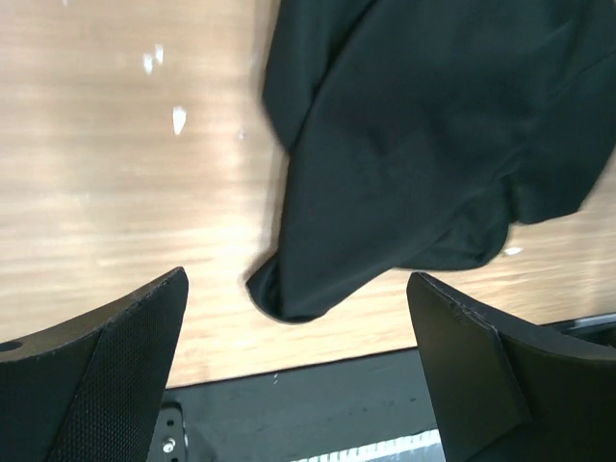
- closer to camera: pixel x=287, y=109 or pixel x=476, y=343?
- pixel x=476, y=343
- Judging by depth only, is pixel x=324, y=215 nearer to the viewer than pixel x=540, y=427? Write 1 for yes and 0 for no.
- 0
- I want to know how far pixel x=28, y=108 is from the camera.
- It's roughly 249 mm from the lens.
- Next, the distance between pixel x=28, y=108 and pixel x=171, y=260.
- About 140 mm apart.
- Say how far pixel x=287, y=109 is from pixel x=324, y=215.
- Somewhere around 89 mm.
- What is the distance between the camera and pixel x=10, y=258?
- Close to 268 mm.
